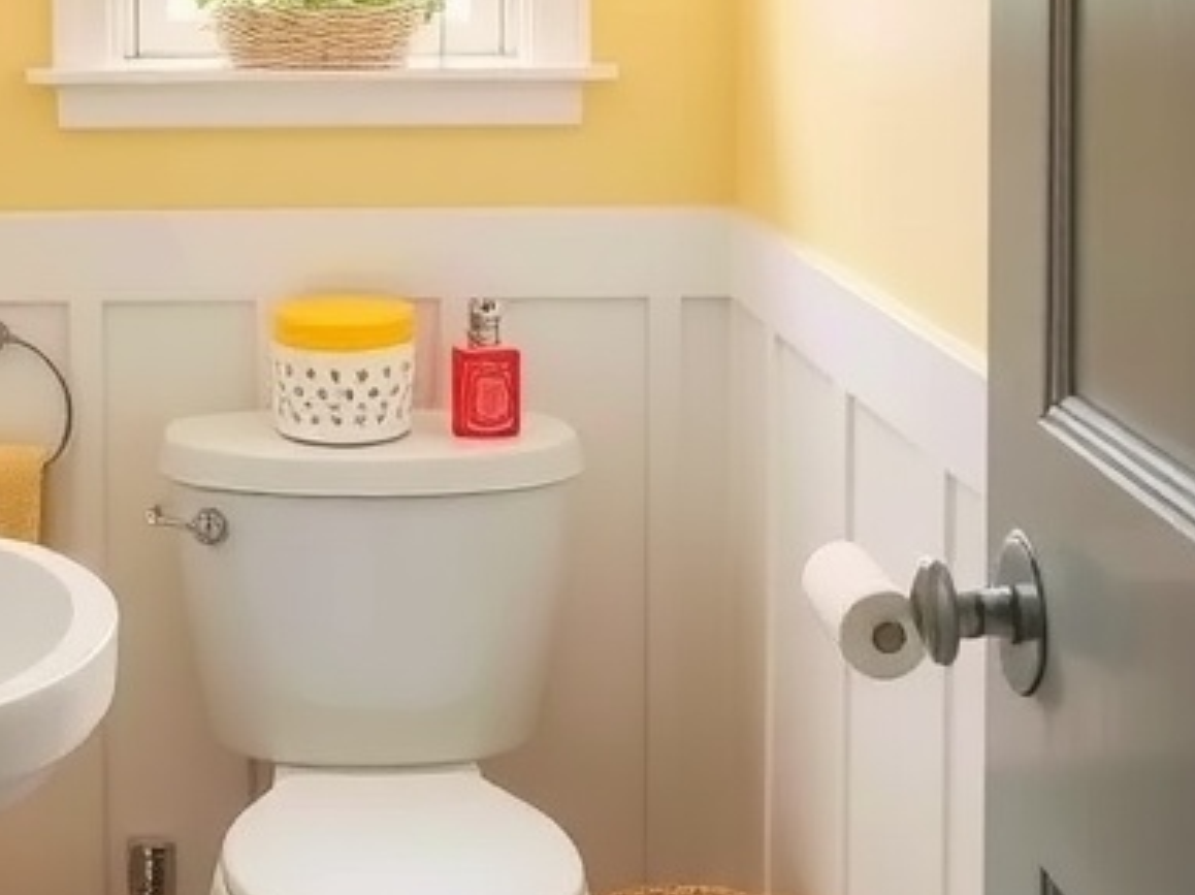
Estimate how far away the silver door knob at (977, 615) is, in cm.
125.7
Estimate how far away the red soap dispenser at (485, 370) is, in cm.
284.0
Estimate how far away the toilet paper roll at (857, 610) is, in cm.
136.3
